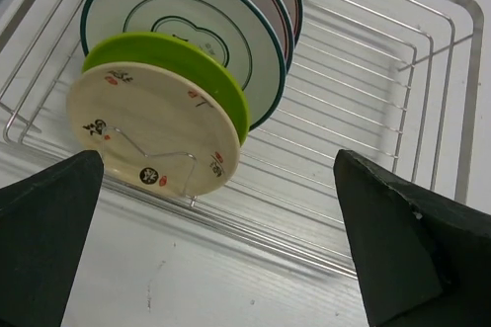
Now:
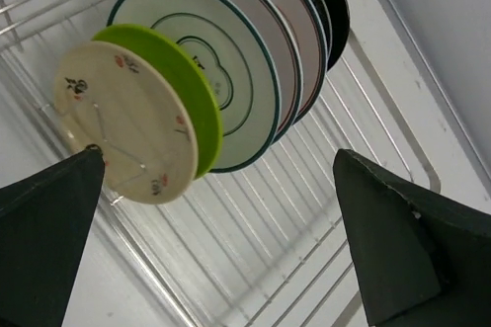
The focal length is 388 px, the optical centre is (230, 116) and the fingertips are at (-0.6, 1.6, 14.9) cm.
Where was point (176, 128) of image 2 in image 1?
[195, 104]
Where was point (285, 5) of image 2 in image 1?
out of view
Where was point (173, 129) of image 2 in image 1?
[194, 107]
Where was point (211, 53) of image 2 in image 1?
[185, 23]
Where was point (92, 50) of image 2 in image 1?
[83, 86]
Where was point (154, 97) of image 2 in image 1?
[159, 90]
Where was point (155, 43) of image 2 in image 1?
[132, 42]
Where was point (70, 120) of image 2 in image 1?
[109, 159]
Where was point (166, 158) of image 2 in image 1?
[205, 137]
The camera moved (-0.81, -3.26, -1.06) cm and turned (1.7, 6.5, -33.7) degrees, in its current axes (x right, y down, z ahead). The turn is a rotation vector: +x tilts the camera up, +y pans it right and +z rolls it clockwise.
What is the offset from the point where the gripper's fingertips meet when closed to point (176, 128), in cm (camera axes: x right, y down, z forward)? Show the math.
Match in image 1: (195, 104)
Lens distortion: small
With the camera's turn undone = (195, 104) rotated by (-1.7, -6.5, 33.7) degrees = (162, 84)
Shift in y = 84 - 128 = -44 px
Pixels from centre = 84 - 116 = -32 px
Depth = (focal length · move down - pixels from centre · move ahead) / shift = (388 · (-3.26) - (-32) · (-1.06)) / (-44) = (-1264.88 - 33.92) / (-44) = -1298.8 / (-44) = 29.5 cm
Right of the camera = (x - centre x) · depth / focal length = (176 - 230) · 29.5 / 388 = -4.1 cm
Down from the camera = (y - centre y) · depth / focal length = (128 - 116) · 29.5 / 388 = 0.9 cm
From the fingertips = (right, down, depth) - fingertips = (-4.1, 0.9, 29.5) - (-0.6, 1.6, 14.9) = (-3.5, -0.7, 14.6) cm
Between the fingers? no
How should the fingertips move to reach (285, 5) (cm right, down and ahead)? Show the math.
Match in image 1: out of view, so can't triangulate
Estimated depth ≈ 31.8 cm
Right of the camera = (x - centre x) · depth / focal length = (285 - 230) · 31.8 / 388 = 4.5 cm
Down from the camera = (y - centre y) · depth / focal length = (5 - 116) · 31.8 / 388 = -9.1 cm
From the fingertips = (right, down, depth) - fingertips = (4.5, -9.1, 31.8) - (-0.6, 1.6, 14.9) = (5.1, -10.7, 16.9) cm
Between the fingers? no
